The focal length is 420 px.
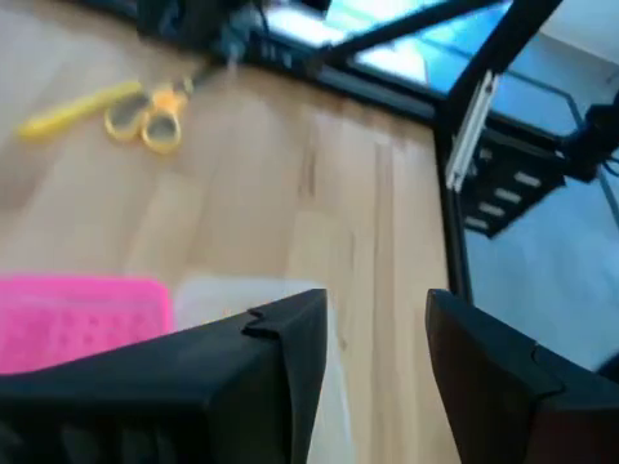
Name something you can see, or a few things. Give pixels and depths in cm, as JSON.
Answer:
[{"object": "yellow-handled scissors", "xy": [133, 114], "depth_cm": 45.5}]

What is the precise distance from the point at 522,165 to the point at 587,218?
1817mm

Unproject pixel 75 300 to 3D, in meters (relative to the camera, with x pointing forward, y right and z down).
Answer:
(0.334, -0.184, 0.054)

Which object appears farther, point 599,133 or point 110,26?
point 599,133

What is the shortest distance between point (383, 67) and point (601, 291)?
1.76 metres

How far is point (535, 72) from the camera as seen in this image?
284.4 cm

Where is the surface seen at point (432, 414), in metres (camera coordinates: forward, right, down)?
(0.383, 0.116, 0.171)

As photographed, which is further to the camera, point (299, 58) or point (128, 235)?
point (299, 58)

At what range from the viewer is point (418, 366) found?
40.5cm

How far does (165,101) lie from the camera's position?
471 millimetres

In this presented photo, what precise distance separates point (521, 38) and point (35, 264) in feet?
1.84

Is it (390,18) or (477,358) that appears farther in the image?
(390,18)

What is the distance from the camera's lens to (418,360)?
1.343 ft

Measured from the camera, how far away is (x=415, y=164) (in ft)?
1.86

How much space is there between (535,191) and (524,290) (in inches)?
44.98

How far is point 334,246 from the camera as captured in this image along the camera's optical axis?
1.480 ft

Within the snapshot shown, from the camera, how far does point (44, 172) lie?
394mm

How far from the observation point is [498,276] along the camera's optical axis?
5.441 feet
